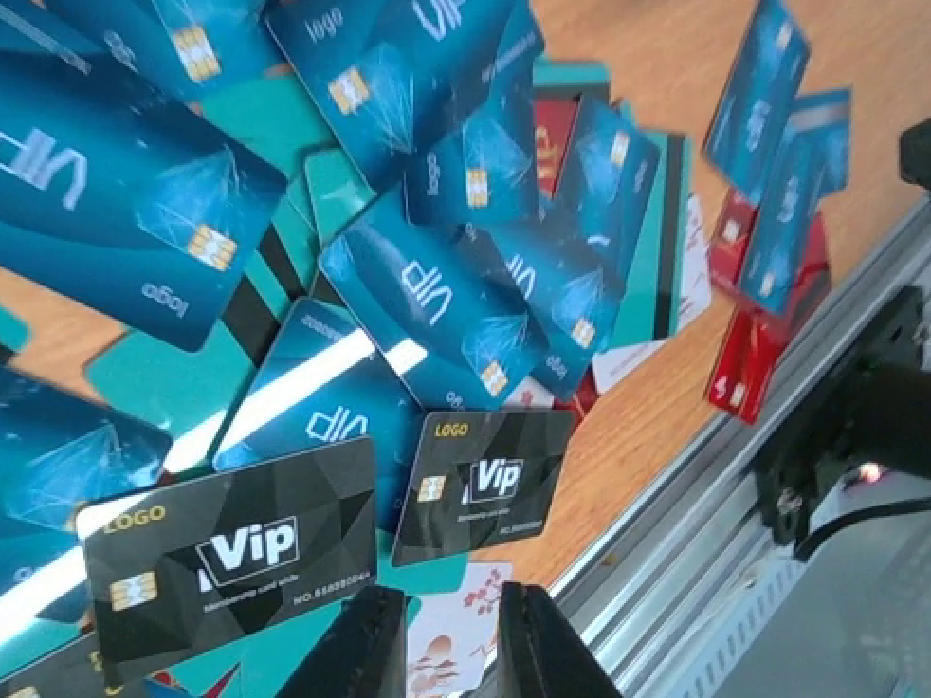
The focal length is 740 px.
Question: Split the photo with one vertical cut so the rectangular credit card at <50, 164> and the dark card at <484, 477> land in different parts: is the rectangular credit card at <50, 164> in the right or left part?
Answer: left

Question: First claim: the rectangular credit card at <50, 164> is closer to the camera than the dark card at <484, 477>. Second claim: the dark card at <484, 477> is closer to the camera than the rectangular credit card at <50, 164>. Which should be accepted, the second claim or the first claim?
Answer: the first claim

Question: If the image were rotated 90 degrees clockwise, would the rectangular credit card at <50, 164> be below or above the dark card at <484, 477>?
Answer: above

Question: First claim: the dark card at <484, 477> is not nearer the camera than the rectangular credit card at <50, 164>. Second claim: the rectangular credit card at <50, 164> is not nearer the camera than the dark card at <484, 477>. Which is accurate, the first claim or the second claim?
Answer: the first claim

